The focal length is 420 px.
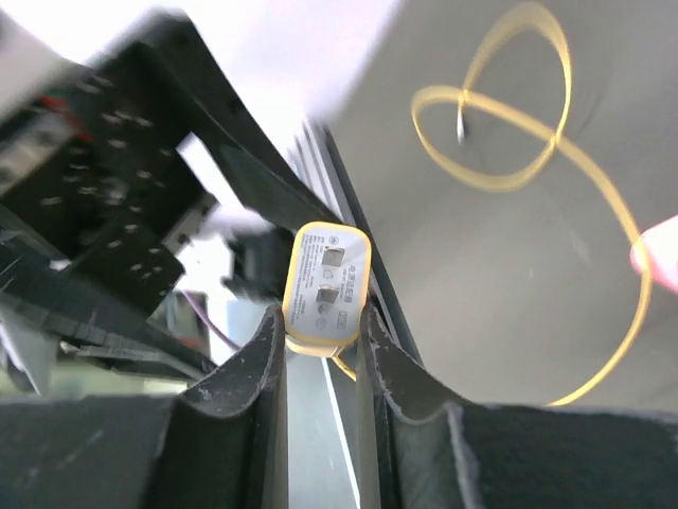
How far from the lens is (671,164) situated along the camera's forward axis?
0.837 feet

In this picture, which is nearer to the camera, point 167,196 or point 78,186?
point 78,186

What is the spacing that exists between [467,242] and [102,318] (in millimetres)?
316

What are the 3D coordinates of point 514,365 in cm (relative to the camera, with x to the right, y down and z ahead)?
(13.9, 8.5, 32.7)

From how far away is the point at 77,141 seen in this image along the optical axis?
162 millimetres

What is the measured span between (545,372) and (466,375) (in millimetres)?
75

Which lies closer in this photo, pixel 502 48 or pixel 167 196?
pixel 167 196

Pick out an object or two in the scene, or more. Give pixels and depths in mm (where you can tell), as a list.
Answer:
- plug (326,286): 140 mm
- thin yellow cable (509,138)

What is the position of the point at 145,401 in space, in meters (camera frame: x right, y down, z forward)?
(-0.017, 0.013, 0.036)

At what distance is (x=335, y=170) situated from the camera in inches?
25.17

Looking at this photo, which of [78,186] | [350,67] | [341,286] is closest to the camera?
[341,286]

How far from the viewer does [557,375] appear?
29.6 centimetres

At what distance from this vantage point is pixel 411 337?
437 mm

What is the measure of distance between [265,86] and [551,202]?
494mm

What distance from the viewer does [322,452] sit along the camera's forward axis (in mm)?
533

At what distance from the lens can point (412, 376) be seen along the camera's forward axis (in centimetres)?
8.5

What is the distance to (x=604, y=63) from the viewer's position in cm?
30.0

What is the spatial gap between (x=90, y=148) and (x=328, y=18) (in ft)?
1.74
